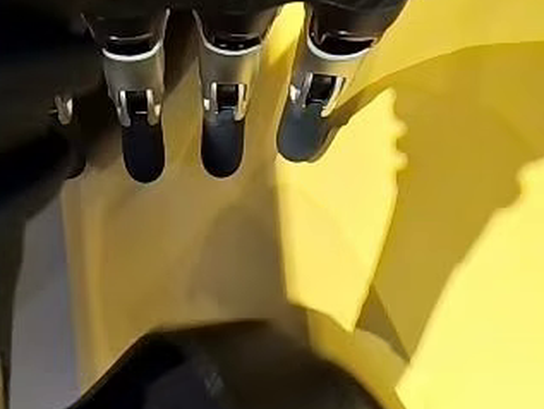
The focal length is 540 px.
* **lens-to-spot at (477,188) distance:** 0.16 m
* **the spot at (440,353) z-depth:** 0.18 m
* **deeper object, the spot at (495,234) vs the spot at (4,399):** The spot at (495,234)
* **the spot at (524,335) camera range:** 0.16 m
